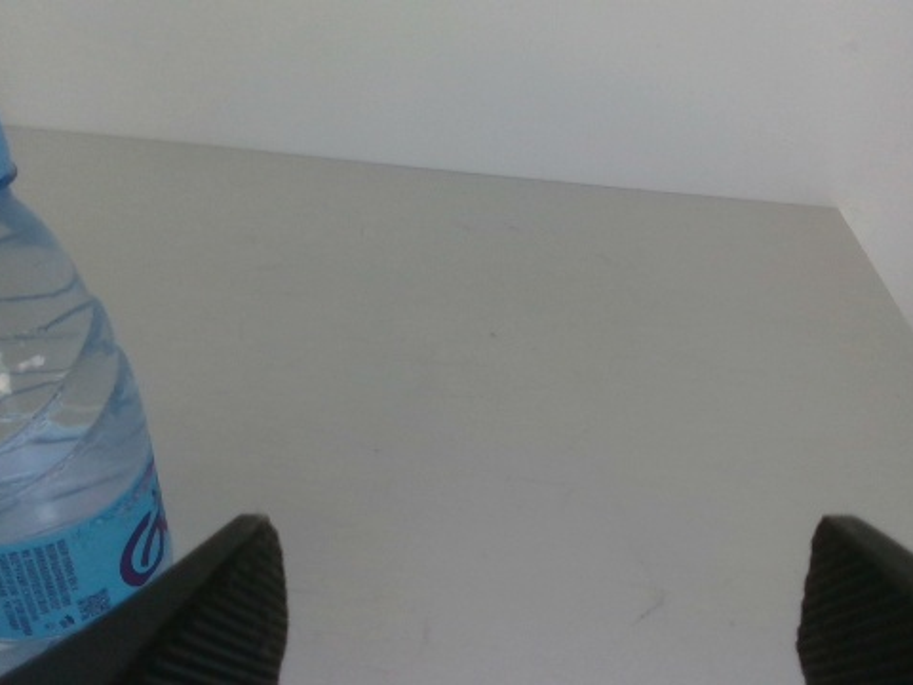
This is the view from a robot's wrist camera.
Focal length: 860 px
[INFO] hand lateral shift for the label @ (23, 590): 13 centimeters left
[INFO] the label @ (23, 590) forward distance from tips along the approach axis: 9 centimeters
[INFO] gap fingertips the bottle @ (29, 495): 15 centimeters
